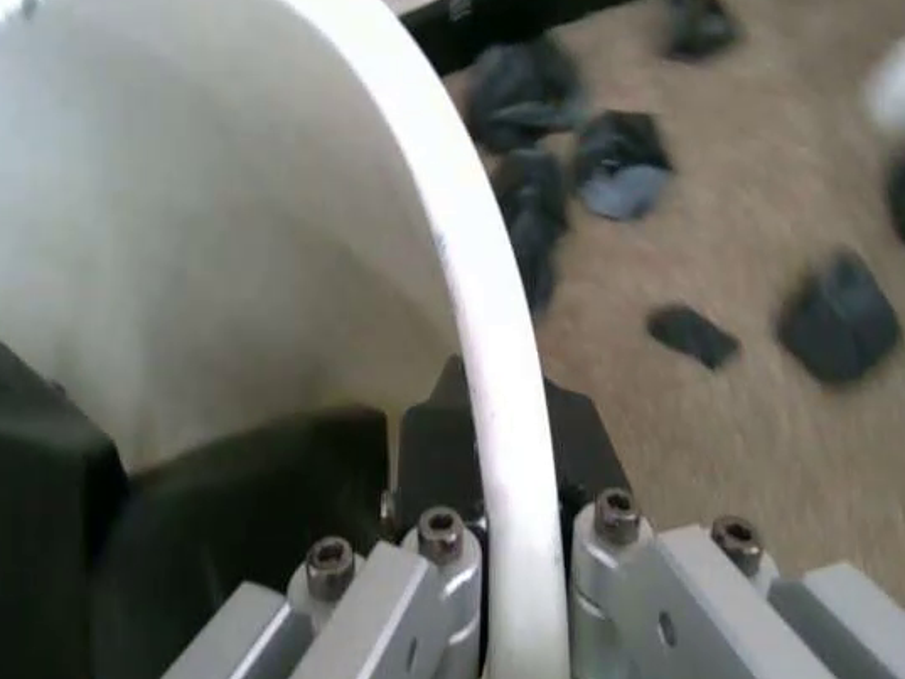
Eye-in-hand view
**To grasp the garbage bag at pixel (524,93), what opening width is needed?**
about 82mm

